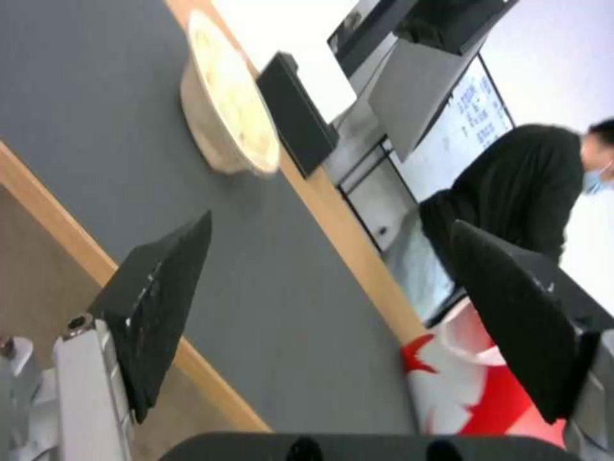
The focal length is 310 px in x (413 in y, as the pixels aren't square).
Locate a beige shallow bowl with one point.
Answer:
(230,108)

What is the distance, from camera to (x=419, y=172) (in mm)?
2907

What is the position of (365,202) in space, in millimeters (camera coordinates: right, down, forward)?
(633, -229, 3278)

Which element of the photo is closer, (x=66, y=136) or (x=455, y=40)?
(x=66, y=136)

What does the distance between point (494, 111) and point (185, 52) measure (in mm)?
2830

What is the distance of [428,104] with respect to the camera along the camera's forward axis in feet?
5.72

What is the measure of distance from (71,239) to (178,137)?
174 mm

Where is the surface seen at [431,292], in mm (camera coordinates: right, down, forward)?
(544, 198, 1339)

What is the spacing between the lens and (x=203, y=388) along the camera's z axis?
28.9 cm

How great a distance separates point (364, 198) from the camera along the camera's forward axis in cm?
326.5

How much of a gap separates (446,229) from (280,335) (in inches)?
45.24

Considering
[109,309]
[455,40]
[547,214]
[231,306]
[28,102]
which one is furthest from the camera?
[547,214]

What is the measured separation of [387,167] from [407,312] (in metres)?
2.34

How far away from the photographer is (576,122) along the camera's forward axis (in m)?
2.68

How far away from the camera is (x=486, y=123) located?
2658 mm

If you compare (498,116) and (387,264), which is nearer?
(387,264)

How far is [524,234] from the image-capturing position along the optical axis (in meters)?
1.21

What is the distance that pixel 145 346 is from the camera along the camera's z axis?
3.28 inches
